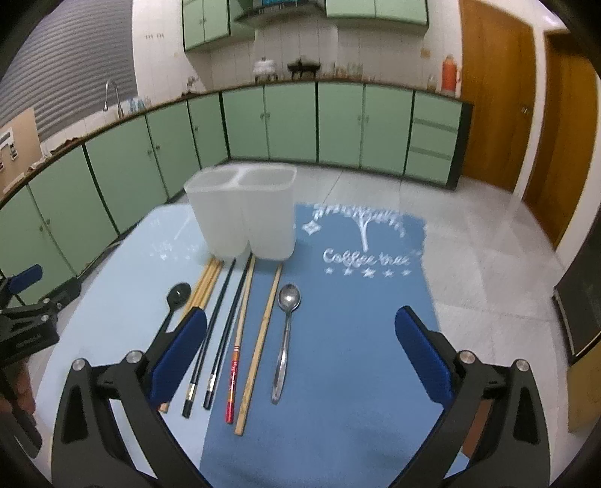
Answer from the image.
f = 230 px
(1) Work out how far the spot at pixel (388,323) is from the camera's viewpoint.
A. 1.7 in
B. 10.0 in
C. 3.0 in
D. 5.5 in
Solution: B
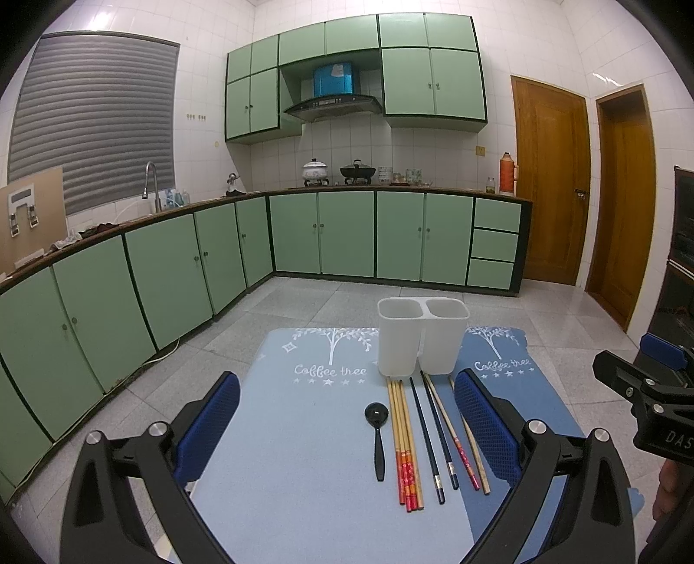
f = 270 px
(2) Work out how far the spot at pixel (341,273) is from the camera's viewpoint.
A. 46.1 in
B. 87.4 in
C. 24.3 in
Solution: B
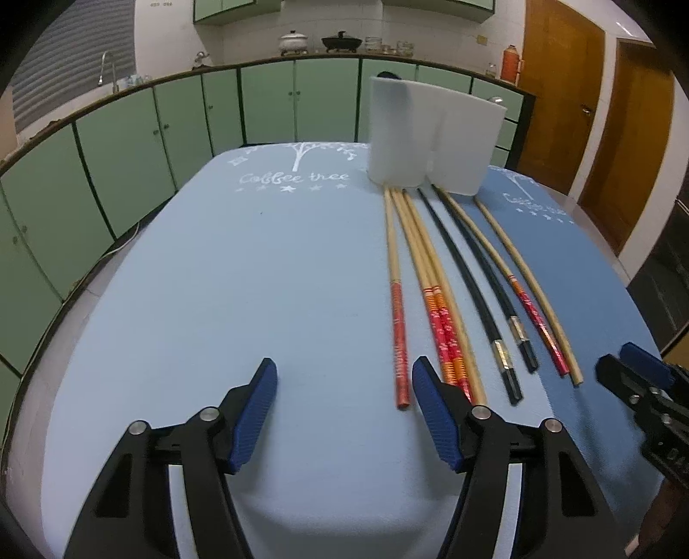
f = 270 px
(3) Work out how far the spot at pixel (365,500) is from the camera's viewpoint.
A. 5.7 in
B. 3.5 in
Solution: B
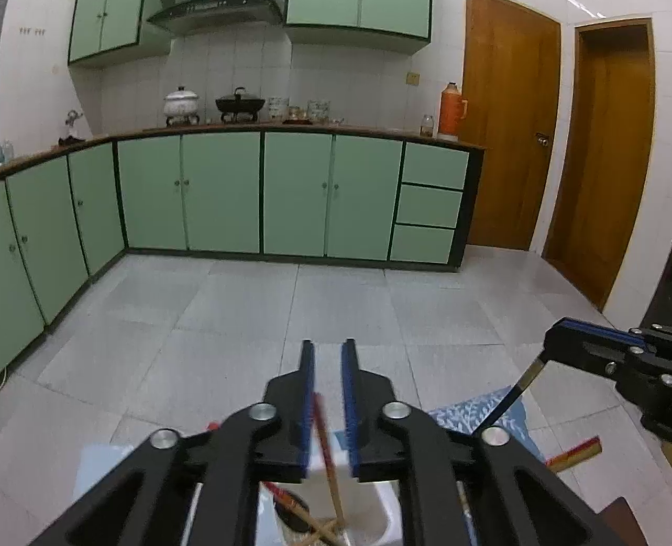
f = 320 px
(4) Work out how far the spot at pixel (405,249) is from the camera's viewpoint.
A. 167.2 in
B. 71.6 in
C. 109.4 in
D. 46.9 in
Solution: B
